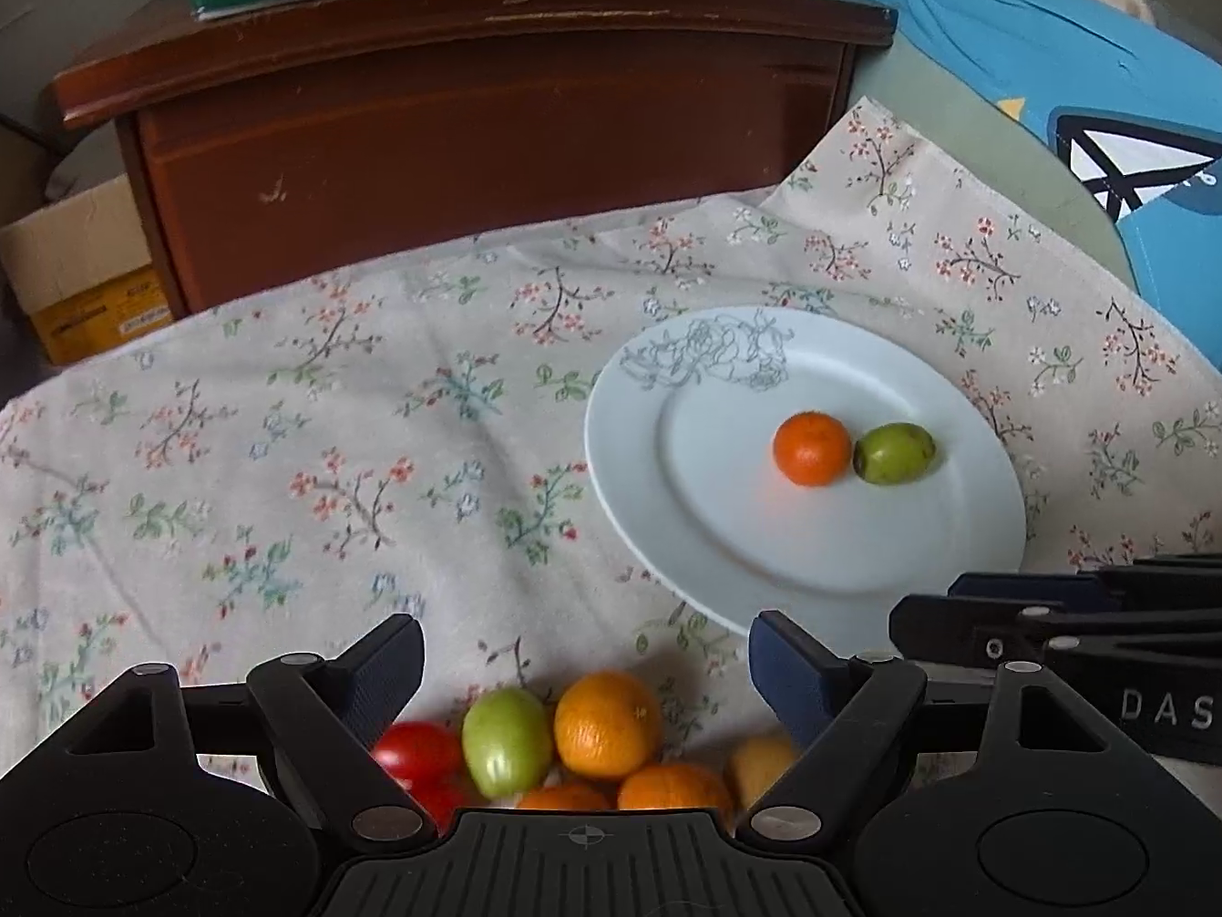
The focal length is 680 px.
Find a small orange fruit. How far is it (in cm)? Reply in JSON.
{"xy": [610, 717], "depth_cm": 18.8}
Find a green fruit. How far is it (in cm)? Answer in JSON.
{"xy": [503, 734], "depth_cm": 18.7}
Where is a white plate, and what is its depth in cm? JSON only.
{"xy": [685, 409], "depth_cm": 30.9}
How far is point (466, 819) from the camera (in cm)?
6.1
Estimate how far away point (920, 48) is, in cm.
35.1
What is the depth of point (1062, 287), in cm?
31.3
